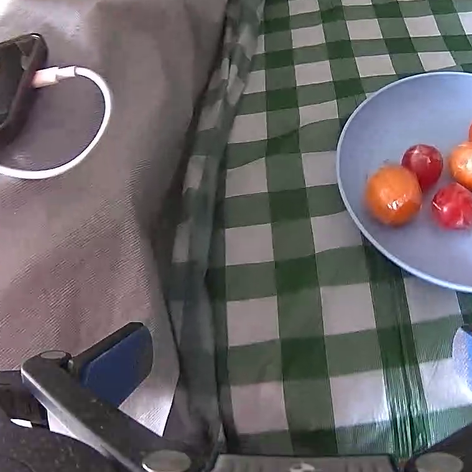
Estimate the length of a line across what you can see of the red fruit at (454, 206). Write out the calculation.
Physical span ≈ 3.2 cm
Opposite edges: (454, 182), (454, 229)
Span in the image = 229 − 182 = 47 px
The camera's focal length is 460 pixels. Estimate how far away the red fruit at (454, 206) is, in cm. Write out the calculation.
Depth = focal length × physical span / span in the image = 460 × 3.2 / 47 = 31.3 cm
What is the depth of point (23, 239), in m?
0.18
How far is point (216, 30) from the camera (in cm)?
39.5
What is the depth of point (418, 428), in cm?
24.8
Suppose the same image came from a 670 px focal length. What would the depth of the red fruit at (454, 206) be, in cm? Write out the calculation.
Depth = focal length × physical span / span in the image = 670 × 3.2 / 47 = 45.6 cm
